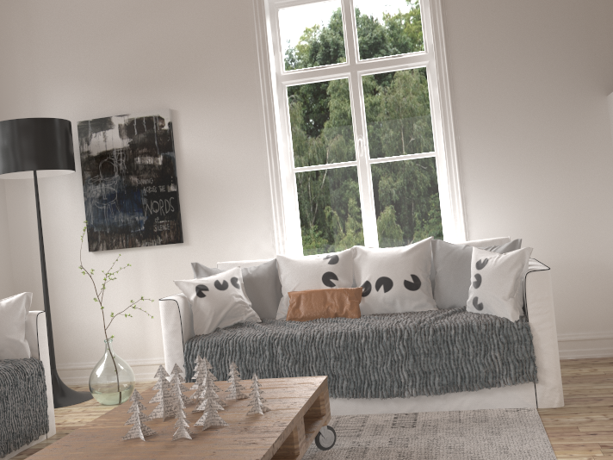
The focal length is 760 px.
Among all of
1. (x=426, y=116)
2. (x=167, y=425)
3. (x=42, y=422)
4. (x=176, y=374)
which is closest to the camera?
(x=167, y=425)

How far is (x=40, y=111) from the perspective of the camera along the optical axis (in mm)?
5299

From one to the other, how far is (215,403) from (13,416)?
1452mm

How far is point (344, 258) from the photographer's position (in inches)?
168

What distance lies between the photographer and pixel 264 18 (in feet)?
16.4

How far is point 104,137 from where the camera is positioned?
517 cm

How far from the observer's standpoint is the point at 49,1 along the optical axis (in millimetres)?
5268

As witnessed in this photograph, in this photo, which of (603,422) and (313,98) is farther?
(313,98)

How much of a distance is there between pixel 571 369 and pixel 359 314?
1286 millimetres

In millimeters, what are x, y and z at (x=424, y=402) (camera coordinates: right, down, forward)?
(559, 823, 3688)

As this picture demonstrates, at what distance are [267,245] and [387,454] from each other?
7.09ft

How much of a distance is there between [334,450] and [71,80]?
10.9ft

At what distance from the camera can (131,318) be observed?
5.20 meters

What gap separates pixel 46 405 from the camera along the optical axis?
12.5 feet

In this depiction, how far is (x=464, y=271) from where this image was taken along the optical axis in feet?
13.1

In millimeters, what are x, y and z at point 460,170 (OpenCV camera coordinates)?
(946, -370, 4747)

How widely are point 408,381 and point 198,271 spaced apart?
4.36ft

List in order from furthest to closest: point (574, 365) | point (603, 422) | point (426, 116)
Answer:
point (426, 116) → point (574, 365) → point (603, 422)

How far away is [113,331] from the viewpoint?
5.23 metres

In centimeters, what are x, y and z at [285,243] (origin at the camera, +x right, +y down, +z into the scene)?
(-14, 9, 500)

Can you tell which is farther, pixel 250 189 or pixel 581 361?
pixel 250 189

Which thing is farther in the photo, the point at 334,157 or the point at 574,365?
the point at 334,157

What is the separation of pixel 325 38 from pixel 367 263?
173cm
